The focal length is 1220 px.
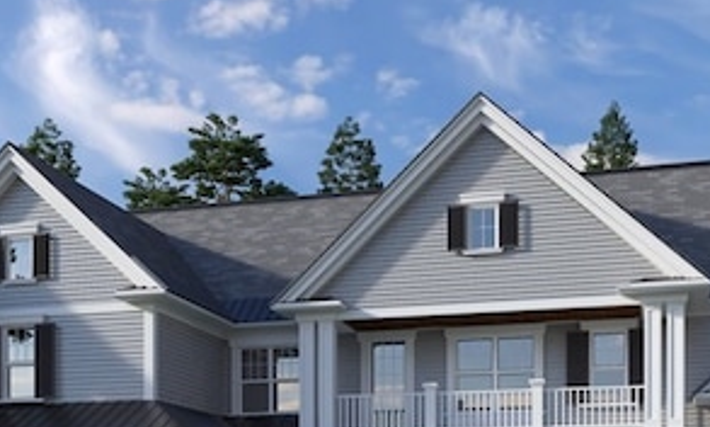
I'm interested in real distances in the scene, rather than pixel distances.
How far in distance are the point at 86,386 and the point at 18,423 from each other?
1.56 metres

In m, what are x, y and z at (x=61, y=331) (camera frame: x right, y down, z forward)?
(-6.16, 2.48, 25.57)

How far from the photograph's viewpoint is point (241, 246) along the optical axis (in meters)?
29.9

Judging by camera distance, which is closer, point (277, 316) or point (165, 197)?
point (277, 316)

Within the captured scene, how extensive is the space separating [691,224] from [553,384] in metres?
4.80

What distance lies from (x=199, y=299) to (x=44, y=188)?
4.07 m

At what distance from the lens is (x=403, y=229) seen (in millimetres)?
24617

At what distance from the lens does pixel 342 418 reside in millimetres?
25281

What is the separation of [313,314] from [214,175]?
3169cm

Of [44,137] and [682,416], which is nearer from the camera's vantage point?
[682,416]

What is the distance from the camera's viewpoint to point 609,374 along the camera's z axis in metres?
24.6

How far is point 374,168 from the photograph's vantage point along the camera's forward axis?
60.1m

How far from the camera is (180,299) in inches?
984

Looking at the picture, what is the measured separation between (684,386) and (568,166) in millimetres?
4754

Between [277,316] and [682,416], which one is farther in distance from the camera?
[277,316]

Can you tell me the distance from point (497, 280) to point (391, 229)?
7.94 ft

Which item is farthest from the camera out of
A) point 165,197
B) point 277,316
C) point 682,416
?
point 165,197

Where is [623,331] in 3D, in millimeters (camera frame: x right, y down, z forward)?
(5458, 2387, 24583)

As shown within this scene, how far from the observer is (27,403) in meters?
25.5

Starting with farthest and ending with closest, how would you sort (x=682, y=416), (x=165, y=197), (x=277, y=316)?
1. (x=165, y=197)
2. (x=277, y=316)
3. (x=682, y=416)

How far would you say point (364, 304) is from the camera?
24.5 meters

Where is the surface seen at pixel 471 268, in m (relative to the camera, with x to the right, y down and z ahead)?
(2.31, 1.09, 24.13)

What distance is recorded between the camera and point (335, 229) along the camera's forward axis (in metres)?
29.9
